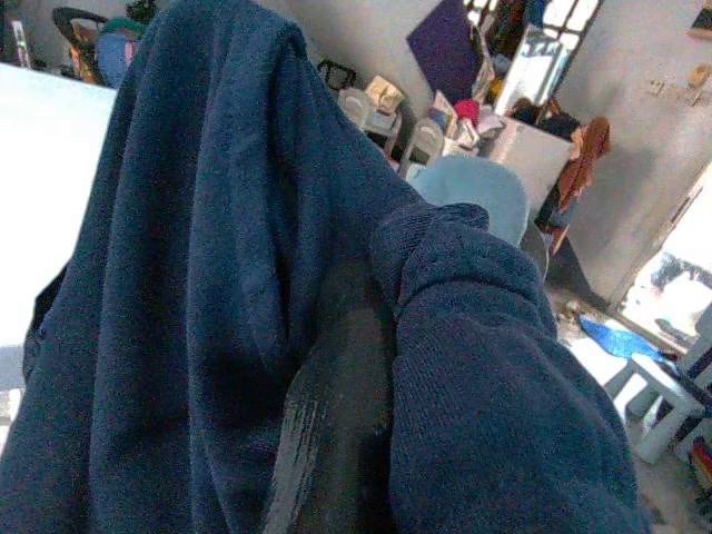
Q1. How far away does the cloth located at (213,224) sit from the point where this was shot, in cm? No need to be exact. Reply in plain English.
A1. The z-distance from the camera to the cloth located at (213,224) is 8 cm.

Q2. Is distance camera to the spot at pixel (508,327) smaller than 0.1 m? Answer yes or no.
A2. yes

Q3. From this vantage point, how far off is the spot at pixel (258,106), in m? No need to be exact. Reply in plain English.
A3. The camera is separated from the spot at pixel (258,106) by 0.08 m.

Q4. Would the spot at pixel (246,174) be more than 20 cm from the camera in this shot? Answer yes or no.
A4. no

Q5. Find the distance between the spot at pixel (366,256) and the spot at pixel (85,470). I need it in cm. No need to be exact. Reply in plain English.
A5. The distance from the spot at pixel (366,256) to the spot at pixel (85,470) is 7 cm.

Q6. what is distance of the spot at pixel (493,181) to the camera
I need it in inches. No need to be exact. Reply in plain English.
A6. From the viewpoint of this photo, the spot at pixel (493,181) is 44 in away.

